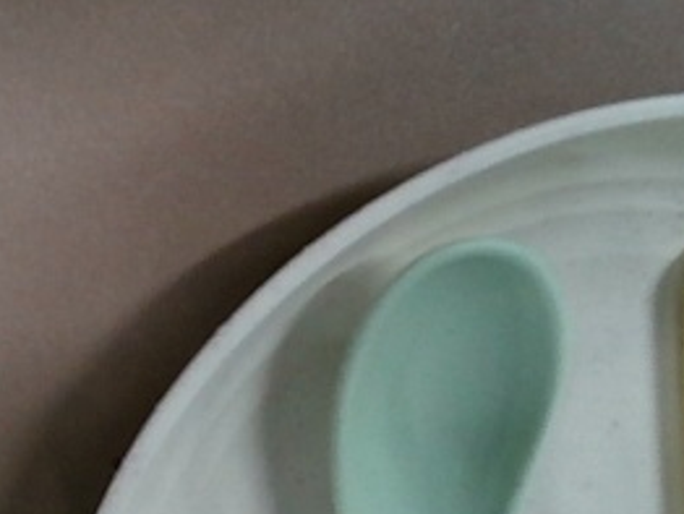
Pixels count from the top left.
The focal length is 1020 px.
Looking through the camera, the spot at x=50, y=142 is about 0.15 m away.
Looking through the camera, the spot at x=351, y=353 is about 0.16 m away.
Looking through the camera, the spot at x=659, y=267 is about 0.18 m away.
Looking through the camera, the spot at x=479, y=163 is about 0.15 m away.
